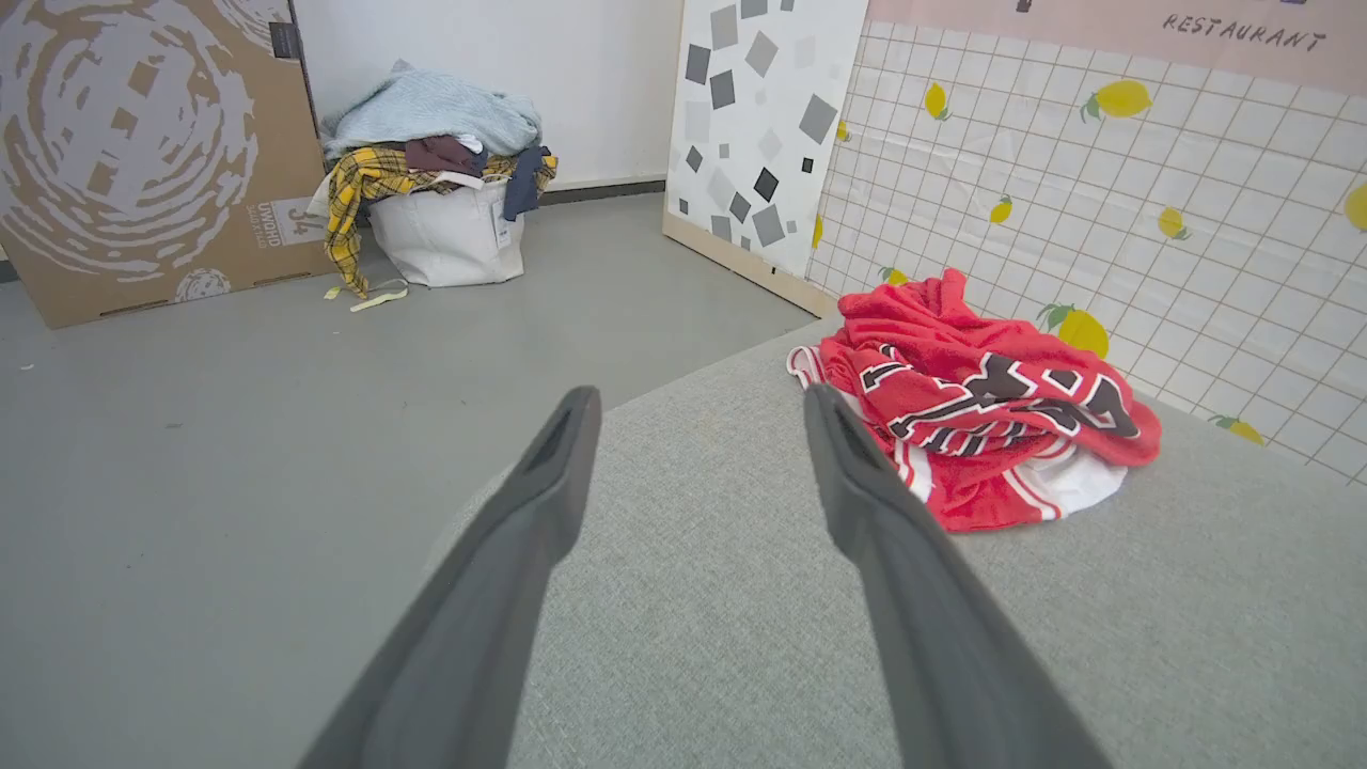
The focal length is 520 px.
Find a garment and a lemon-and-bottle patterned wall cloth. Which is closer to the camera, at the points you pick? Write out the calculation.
Garment: pixel (1012, 428), depth ≈ 27.9 cm
Lemon-and-bottle patterned wall cloth: pixel (1132, 185), depth ≈ 74.9 cm
Depths: 27.9 < 74.9
Closer: garment
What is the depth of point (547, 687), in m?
0.21
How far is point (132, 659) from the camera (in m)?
0.52
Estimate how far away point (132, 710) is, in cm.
48.1
